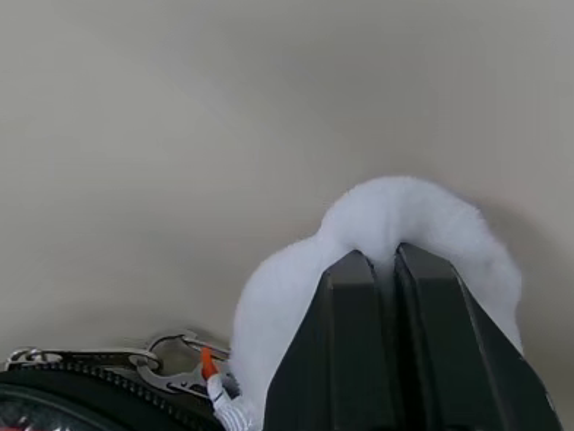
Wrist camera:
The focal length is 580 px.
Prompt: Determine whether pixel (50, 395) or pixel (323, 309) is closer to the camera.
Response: pixel (323, 309)

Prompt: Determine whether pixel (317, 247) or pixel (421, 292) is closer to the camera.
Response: pixel (421, 292)

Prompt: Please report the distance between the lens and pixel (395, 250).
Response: ~90 millimetres

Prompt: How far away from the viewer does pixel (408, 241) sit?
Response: ~92 millimetres

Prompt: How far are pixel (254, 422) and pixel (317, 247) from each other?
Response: ~35 millimetres

